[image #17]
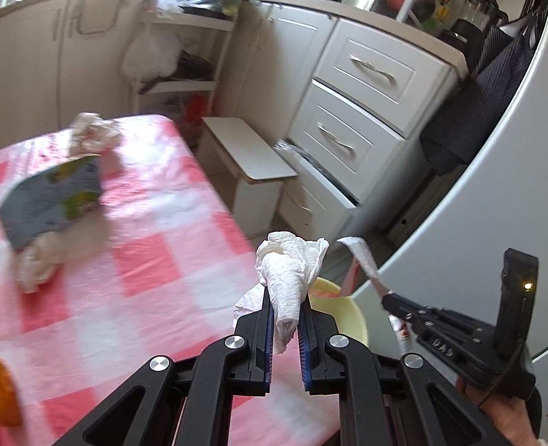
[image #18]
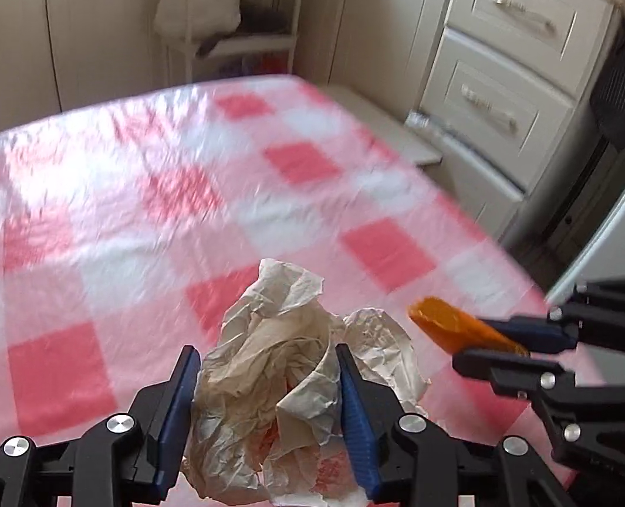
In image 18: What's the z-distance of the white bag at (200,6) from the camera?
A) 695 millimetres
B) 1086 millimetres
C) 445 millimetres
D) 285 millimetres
A
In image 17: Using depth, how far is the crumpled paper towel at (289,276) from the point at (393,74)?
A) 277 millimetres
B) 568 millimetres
B
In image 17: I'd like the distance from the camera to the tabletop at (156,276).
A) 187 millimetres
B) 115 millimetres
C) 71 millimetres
A
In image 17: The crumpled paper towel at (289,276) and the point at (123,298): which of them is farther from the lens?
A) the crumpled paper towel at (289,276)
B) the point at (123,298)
B
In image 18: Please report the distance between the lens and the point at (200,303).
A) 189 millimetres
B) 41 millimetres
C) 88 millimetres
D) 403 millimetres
A
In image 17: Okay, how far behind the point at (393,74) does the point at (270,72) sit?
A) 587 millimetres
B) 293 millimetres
B
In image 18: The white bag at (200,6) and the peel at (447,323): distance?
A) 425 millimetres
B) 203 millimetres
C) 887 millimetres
C
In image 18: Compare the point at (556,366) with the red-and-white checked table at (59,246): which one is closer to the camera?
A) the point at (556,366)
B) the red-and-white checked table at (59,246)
A
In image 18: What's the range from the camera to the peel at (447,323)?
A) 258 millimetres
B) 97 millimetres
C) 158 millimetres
C
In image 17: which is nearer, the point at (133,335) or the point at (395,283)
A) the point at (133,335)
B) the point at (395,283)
A
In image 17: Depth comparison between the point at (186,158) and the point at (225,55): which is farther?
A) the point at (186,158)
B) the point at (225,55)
B
